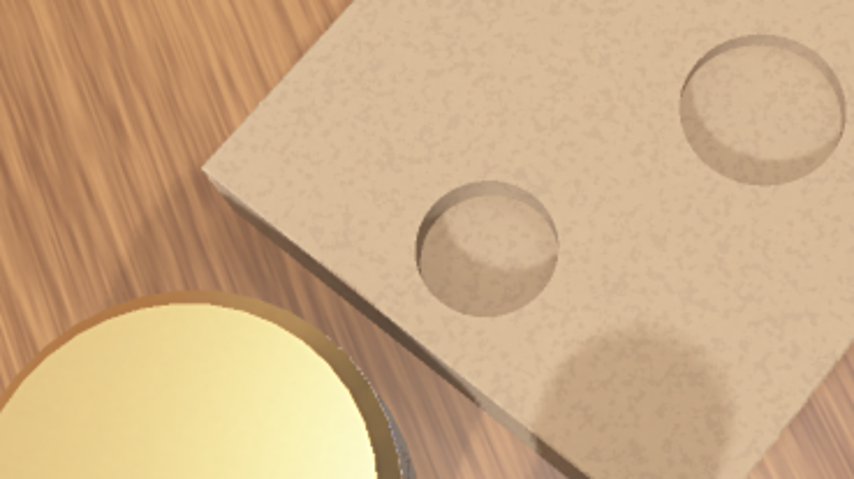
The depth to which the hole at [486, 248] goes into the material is 8 mm.
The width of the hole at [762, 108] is 34 mm.
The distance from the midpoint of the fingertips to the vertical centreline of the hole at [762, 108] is 121 mm.
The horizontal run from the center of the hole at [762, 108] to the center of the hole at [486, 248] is 63 mm.
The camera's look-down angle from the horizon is 69°.
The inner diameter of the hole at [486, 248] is 29 mm.
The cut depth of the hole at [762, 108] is 5 mm.
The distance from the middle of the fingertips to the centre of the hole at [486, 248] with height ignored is 84 mm.
